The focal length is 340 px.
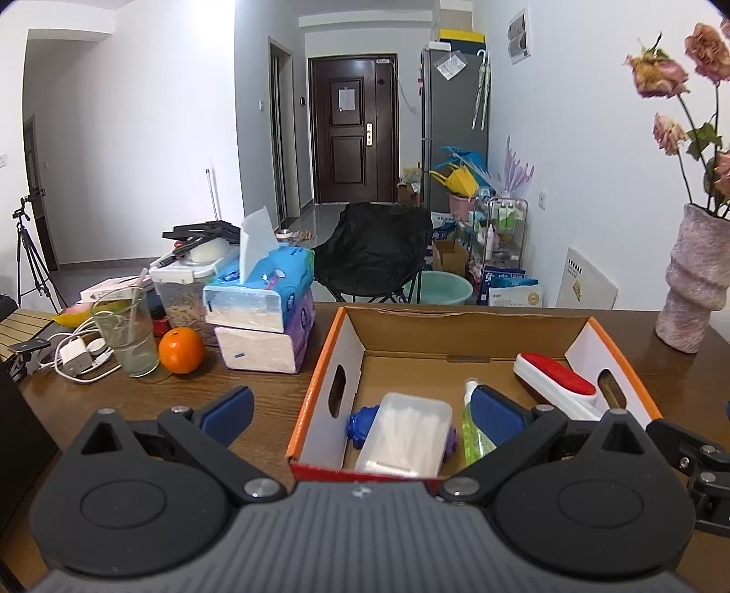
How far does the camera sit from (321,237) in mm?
3287

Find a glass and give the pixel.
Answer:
(125,337)

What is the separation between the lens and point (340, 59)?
11.955 ft

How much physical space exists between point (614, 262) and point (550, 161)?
0.746m

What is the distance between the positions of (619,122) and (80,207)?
428.1cm

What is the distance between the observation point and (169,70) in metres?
1.951

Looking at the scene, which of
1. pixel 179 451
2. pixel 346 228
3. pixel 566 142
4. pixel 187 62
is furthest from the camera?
pixel 187 62

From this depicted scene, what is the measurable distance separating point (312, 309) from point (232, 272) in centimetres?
14.7

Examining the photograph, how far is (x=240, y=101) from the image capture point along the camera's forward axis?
2216 millimetres

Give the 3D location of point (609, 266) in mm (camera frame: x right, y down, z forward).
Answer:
(905, -139, 1010)

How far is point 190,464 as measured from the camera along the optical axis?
69 mm

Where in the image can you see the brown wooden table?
(260,392)

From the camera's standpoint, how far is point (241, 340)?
1.275 feet

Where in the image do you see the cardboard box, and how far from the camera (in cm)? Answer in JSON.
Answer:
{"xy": [351, 337], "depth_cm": 40.3}

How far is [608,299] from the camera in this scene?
999 millimetres

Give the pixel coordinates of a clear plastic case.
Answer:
(405, 431)

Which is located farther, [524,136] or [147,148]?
[147,148]

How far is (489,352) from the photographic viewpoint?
419 mm

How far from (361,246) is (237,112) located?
1.623m

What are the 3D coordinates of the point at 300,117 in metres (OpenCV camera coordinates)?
(-0.788, -2.348, 3.782)

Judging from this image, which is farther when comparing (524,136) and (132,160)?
(132,160)
